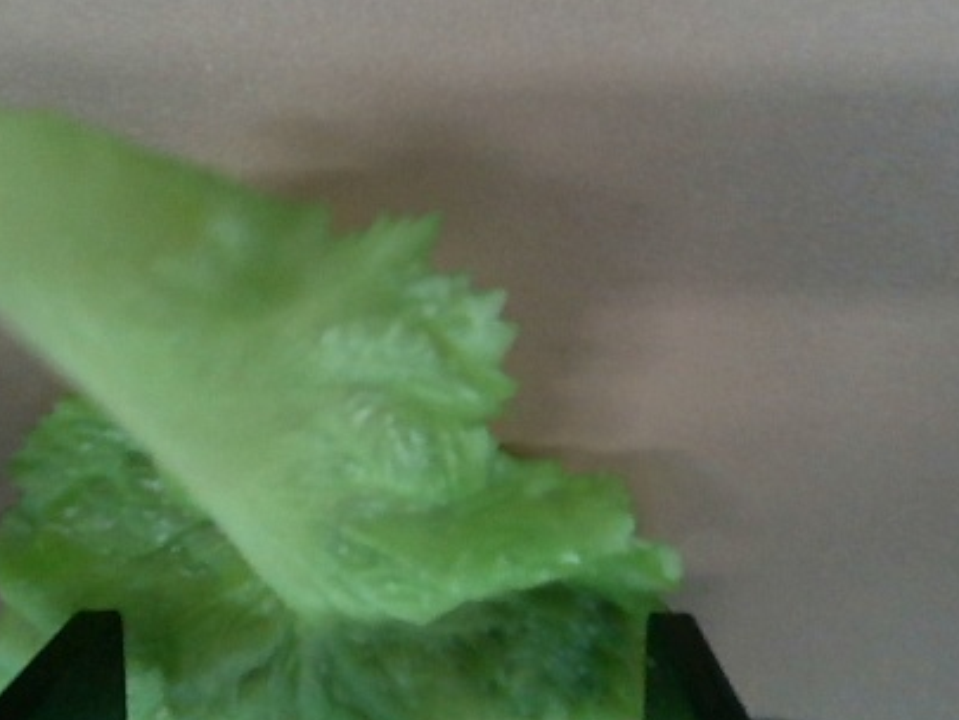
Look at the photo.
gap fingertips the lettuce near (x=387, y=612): 4.5 centimetres
